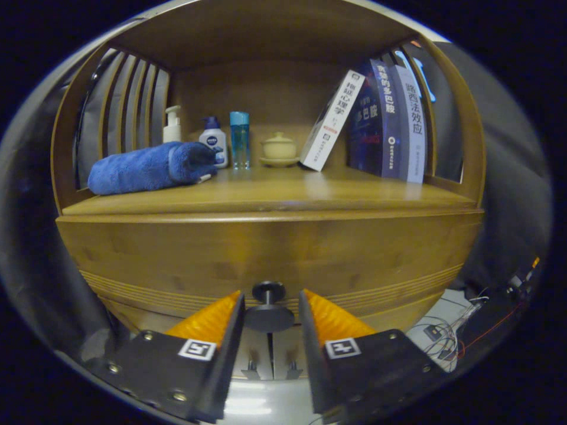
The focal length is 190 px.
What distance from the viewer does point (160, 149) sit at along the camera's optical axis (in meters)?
0.18

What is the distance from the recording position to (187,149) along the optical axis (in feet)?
0.63

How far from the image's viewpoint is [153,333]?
57 mm

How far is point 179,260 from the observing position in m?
0.13

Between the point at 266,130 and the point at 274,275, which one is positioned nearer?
the point at 274,275

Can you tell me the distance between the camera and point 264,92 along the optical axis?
401 mm

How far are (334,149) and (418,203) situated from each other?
356 millimetres

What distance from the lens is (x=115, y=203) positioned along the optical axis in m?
0.14

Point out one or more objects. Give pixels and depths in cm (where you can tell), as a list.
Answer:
- rolled blue towel [152,168]: 17.3 cm
- wooden bench [270,192]: 16.4 cm
- dark round drawer knob [269,304]

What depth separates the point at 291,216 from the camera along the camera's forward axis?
133 mm

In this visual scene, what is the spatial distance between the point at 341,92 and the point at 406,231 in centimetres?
28.7

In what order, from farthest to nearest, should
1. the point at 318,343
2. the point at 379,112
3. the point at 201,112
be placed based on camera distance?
the point at 201,112 → the point at 379,112 → the point at 318,343

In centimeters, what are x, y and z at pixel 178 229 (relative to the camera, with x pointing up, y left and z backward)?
(-1.3, 7.6, -12.5)

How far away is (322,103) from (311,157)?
0.829ft

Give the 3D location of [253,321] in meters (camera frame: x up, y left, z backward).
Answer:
(-0.089, 0.021, -0.115)

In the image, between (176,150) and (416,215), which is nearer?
(416,215)

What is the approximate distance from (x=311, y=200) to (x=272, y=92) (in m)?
0.43

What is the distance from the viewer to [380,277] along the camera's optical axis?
6.23 inches
